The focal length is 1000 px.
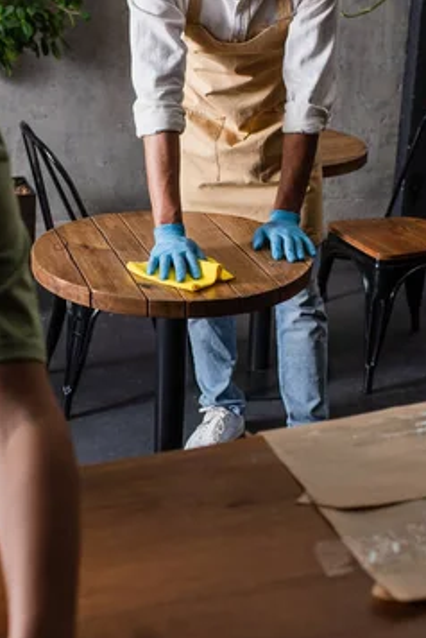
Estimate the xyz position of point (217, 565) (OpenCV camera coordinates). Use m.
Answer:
(0.00, 0.27, 1.10)

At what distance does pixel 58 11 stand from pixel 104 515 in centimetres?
291

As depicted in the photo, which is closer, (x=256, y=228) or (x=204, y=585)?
(x=204, y=585)

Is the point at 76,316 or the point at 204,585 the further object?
the point at 76,316

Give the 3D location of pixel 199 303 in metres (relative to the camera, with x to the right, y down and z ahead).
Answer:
(-0.03, -0.03, 2.10)

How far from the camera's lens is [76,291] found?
2.17 m

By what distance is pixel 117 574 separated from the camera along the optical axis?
3.54 feet

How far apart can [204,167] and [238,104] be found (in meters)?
0.20

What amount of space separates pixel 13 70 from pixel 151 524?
10.3ft

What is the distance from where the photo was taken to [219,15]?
2582 mm

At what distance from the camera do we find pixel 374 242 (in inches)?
133

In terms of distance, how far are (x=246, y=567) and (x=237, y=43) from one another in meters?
1.83

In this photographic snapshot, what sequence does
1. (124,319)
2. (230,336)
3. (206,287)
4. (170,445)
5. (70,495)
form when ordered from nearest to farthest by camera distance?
1. (70,495)
2. (206,287)
3. (170,445)
4. (230,336)
5. (124,319)

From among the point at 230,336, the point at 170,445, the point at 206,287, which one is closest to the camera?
the point at 206,287

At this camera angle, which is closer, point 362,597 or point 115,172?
point 362,597

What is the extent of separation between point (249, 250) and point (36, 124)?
1950 millimetres

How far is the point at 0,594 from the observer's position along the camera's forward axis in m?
1.04

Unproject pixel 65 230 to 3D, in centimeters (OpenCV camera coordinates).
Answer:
(-37, -22, 252)

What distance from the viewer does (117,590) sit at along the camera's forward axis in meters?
1.06

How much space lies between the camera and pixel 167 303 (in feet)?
6.87

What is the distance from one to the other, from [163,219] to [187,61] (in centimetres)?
53

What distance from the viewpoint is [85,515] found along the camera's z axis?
1173 mm

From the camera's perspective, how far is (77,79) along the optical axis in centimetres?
405
